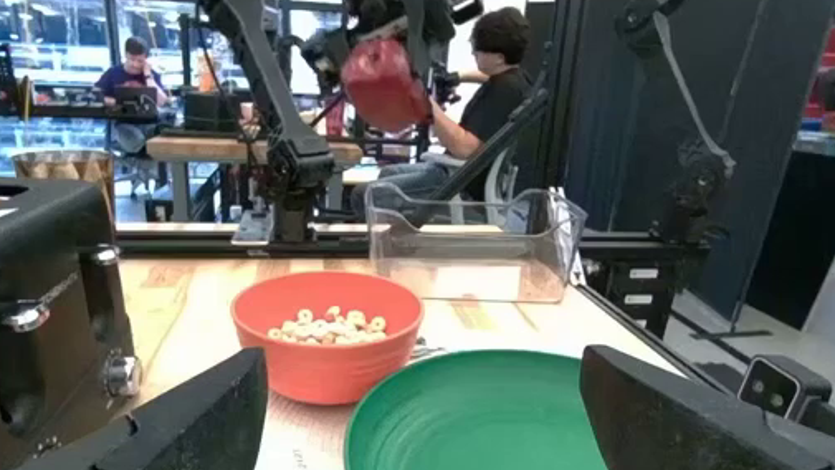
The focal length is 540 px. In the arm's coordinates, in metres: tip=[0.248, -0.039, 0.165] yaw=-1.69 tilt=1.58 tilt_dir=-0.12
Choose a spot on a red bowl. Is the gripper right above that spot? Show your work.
Red bowl: pixel (326, 374)
Where the gripper would land: below the picture
Offset right in the picture ≈ -0.038 m
Offset up in the picture ≈ 0.227 m
Picture right, in the arm's axes = (cos(yaw), sin(yaw)) = (cos(-1.69), sin(-1.69)) = (-0.119, -0.993)
Picture up, in the arm's axes = (-sin(yaw), cos(yaw)) = (0.993, -0.119)
Move = offset right * picture right + offset up * picture up = -0.038 * (-0.119, -0.993) + 0.227 * (0.993, -0.119) = (0.230, 0.011) m
Goal = tip + move = (0.248, -0.039) + (0.230, 0.011) = (0.478, -0.028) m
Distance to move = sqrt(0.230^2 + 0.011^2) = 0.230 m
Lined up (within 0.02 m)? 0.230 >= 0.02, so no
